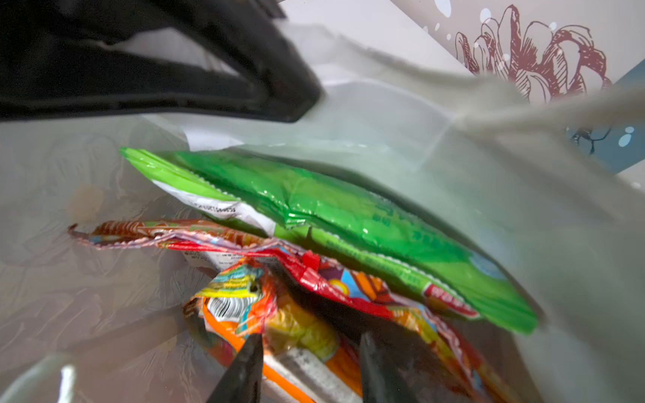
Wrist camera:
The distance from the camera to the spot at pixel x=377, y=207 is 0.10 m.
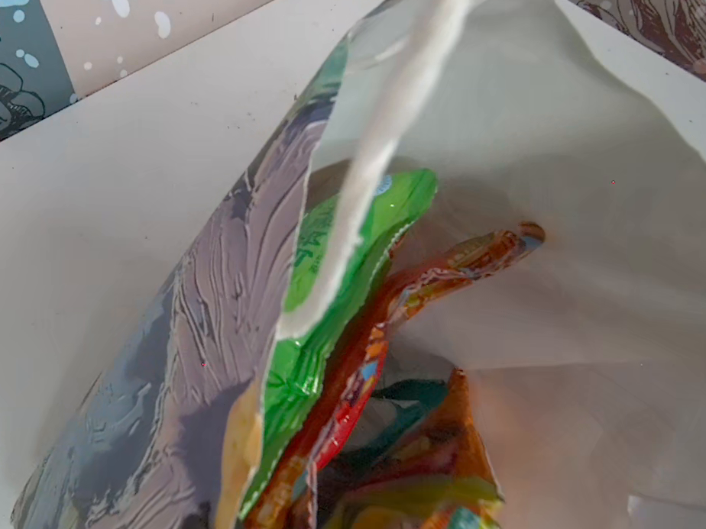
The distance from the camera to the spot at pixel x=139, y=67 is 0.51 m.
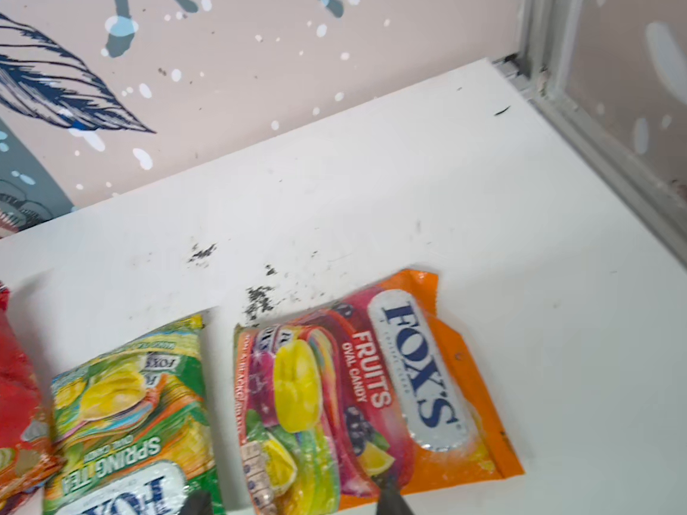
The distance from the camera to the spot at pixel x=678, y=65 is 0.34 m.
